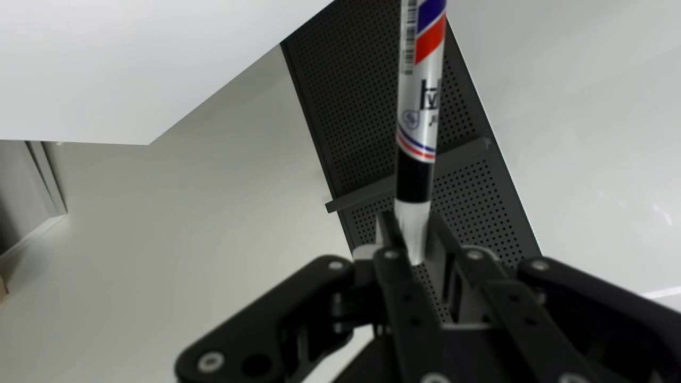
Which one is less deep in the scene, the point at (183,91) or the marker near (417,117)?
The marker near (417,117) is closer to the camera.
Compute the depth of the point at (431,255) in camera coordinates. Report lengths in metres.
It's roughly 0.158 metres from the lens.
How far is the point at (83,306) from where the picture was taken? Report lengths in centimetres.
Maybe 134.0 centimetres.
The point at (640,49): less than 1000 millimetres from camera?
Yep.
